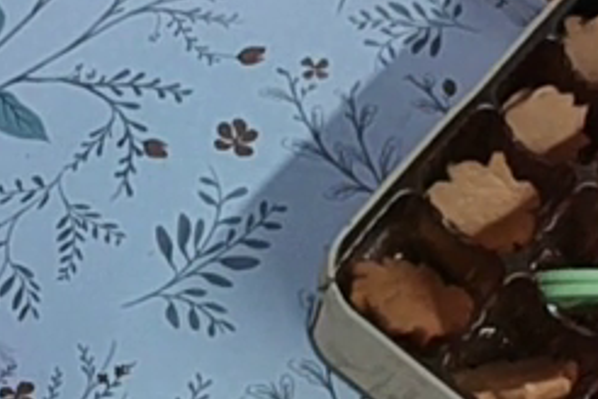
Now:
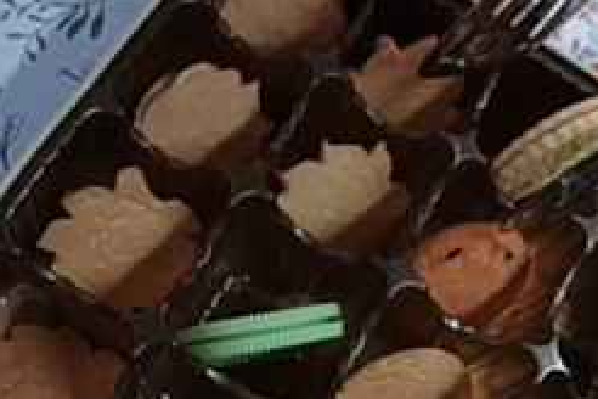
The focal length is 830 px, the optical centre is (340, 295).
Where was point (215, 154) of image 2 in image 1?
[549, 154]
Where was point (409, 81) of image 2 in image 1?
out of view
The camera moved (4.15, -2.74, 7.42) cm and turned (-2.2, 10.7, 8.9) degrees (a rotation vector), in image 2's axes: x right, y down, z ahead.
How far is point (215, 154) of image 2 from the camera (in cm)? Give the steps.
In image 1: (549, 154)
Lens distortion: too large to triangulate
Depth ≈ 22.0 cm
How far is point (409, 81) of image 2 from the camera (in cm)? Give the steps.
In image 1: out of view, so can't triangulate
Depth ≈ 23.2 cm
